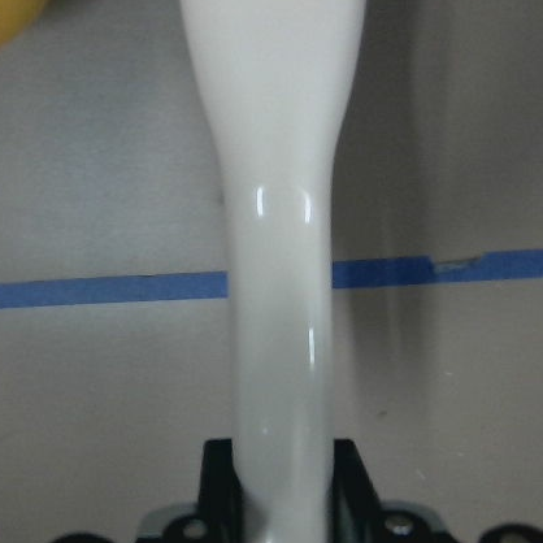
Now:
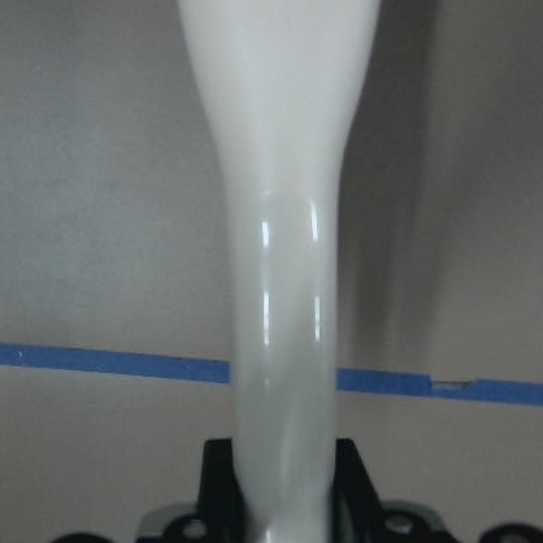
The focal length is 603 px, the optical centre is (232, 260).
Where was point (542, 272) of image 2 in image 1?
[538, 106]
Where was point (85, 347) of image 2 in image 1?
[50, 278]
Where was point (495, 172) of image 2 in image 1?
out of view
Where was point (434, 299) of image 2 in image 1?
[415, 161]
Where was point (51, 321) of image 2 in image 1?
[10, 254]
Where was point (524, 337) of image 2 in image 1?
[532, 191]
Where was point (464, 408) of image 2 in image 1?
[478, 291]
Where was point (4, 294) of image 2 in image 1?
out of view
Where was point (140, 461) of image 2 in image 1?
[134, 400]
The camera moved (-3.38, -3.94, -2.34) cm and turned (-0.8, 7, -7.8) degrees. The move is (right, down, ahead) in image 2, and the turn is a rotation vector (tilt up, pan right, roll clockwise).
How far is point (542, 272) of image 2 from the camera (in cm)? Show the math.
In image 1: (538, 106)
Lens distortion: small
Without the rotation = (538, 106) rotated by (0.8, -7, 7.8) degrees = (469, 142)
Disparity in y = 142 − 272 = -130 px
Pixels from centre = 142 − 260 = -118 px
Depth = (focal length × move down − pixels from centre × move ahead) ÷ disparity = (603 × (-3.94) − (-118) × (-2.34)) ÷ (-130) = (-2375.82 − 276.12) ÷ (-130) = -2651.94 ÷ (-130) = 20.4 cm
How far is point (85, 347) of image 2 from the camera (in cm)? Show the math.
In image 1: (50, 278)
Lens distortion: small
Without the rotation = (50, 278) rotated by (0.8, -7, 7.8) degrees = (-34, 239)
Disparity in x = -34 − 85 = -119 px
Pixels from centre = -34 − 232 = -266 px
Depth = (focal length × move right − pixels from centre × move ahead) ÷ disparity = (603 × (-3.38) − (-266) × (-2.34)) ÷ (-119) = (-2038.14 − 622.44) ÷ (-119) = -2660.58 ÷ (-119) = 22.4 cm
